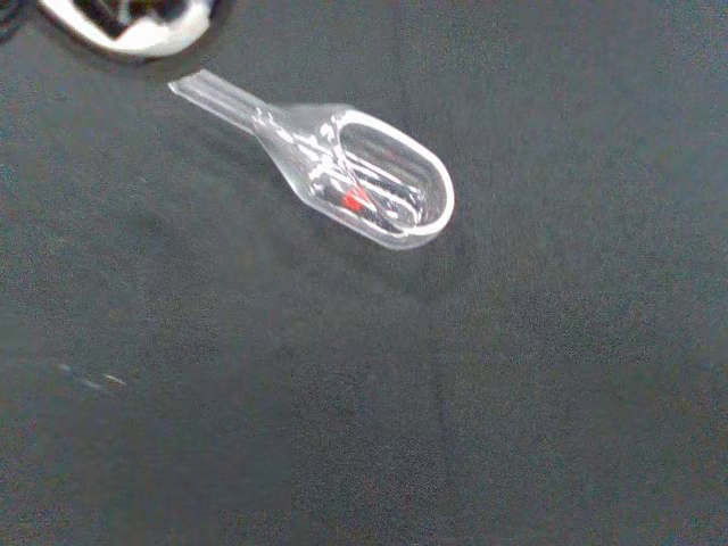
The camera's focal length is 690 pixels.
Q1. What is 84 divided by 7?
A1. 84 divided by 7 is 12.

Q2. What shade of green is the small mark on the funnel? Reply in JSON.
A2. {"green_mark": false, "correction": "The small mark is red, not green."}

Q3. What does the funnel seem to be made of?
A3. It seems to be made of clear glass or a similar see-through material.

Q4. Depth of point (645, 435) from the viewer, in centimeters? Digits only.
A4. 23.0

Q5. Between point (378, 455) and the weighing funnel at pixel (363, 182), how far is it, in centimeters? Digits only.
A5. 9.0

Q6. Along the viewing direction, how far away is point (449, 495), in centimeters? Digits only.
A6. 21.1

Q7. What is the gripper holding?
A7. Nothing that can be seen

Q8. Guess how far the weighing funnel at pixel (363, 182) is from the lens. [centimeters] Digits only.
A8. 23.6

